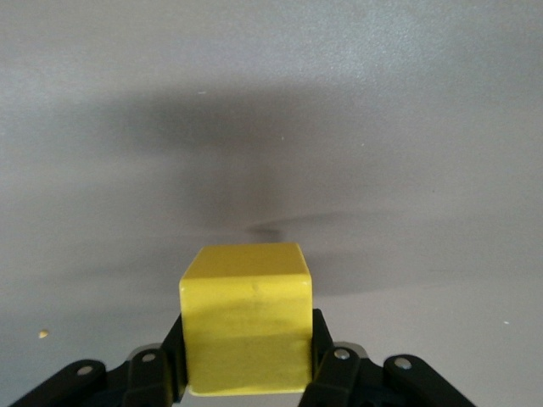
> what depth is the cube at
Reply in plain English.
Maybe 0.129 m.
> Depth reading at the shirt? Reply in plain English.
I don't see any shirt in this image.
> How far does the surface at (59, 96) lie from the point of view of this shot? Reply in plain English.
About 0.168 m.
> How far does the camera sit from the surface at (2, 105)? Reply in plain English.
Its depth is about 0.170 m.
